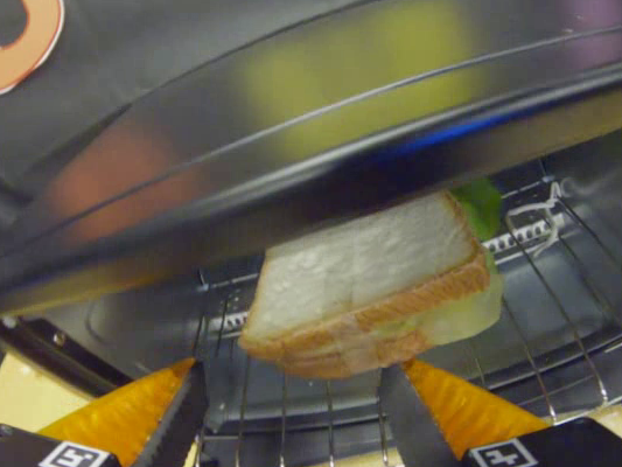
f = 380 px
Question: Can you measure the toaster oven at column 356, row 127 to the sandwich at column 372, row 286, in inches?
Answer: 3.7 inches or so.

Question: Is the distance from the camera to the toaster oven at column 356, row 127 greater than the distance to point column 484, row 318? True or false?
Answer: false

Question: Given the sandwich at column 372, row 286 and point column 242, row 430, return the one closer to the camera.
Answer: It's the sandwich at column 372, row 286.

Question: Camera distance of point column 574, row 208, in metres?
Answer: Close to 0.180 metres.

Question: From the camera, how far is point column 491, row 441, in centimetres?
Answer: That's 7.9 centimetres.

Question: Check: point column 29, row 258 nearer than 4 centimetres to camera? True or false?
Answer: false

